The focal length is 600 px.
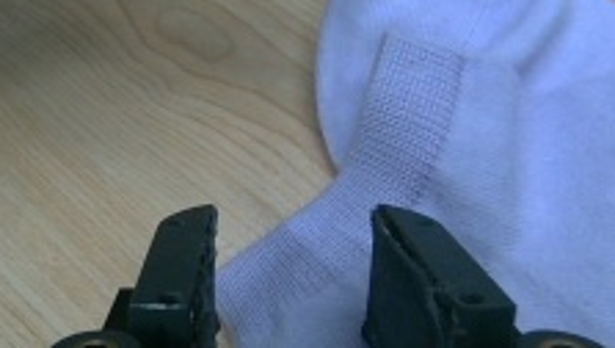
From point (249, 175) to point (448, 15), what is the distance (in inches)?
2.46

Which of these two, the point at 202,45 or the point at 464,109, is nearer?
the point at 464,109

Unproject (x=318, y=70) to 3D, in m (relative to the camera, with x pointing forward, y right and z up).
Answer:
(0.140, 0.002, 0.024)

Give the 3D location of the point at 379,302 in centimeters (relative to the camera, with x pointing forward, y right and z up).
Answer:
(9.0, 1.1, -1.9)

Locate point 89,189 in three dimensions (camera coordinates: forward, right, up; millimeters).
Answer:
(133, -50, -3)

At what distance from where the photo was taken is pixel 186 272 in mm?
76

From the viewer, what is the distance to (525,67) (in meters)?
0.144

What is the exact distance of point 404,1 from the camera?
15.2 cm

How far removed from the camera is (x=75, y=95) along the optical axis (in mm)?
147

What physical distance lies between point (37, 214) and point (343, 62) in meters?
0.078

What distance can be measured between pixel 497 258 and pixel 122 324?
0.073 meters

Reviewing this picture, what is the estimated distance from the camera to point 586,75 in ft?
0.471

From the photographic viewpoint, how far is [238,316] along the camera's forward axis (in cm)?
11.7

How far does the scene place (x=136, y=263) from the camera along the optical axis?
0.124m

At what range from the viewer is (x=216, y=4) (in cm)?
16.2

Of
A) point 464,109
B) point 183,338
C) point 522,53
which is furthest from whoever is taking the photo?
point 522,53

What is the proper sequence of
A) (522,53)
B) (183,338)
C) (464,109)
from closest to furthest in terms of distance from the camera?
(183,338) → (464,109) → (522,53)

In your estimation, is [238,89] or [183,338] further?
[238,89]

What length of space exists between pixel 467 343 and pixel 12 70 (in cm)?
13.4

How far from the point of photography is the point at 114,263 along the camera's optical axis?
0.406 ft

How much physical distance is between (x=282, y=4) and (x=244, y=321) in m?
0.087

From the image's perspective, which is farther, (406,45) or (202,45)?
(202,45)
